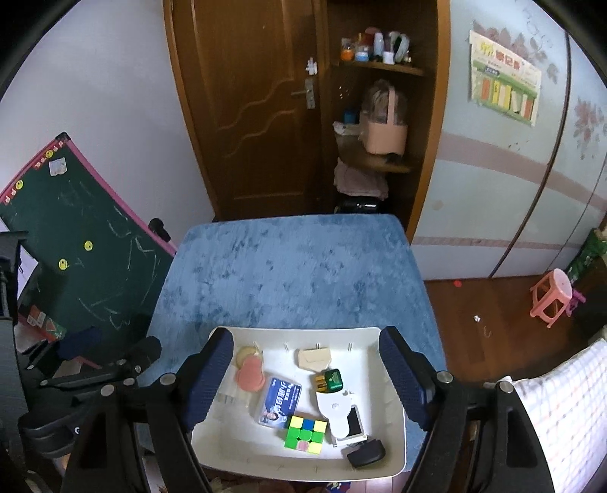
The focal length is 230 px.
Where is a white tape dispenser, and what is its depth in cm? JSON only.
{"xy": [340, 413], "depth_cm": 30.8}
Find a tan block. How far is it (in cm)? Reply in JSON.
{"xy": [313, 358], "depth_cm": 40.4}
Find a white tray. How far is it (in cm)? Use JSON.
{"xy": [391, 451], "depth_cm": 26.4}
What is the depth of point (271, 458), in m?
0.29
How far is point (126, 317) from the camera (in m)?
0.52
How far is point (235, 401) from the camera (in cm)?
35.9
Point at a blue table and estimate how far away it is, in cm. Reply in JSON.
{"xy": [288, 273], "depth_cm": 54.1}
